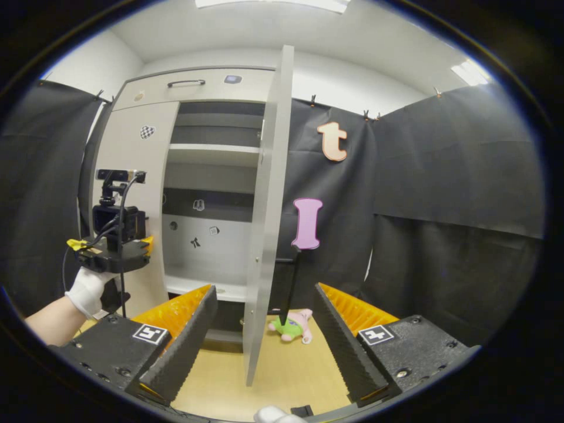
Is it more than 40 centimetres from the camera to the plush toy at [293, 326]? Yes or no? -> Yes
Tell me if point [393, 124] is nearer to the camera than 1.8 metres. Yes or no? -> Yes
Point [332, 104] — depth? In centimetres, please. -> 106.1 centimetres
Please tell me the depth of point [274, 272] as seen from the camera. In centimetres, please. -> 100.0 centimetres
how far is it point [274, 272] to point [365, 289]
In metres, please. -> 0.632 metres
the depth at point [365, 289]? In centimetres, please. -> 106.6 centimetres
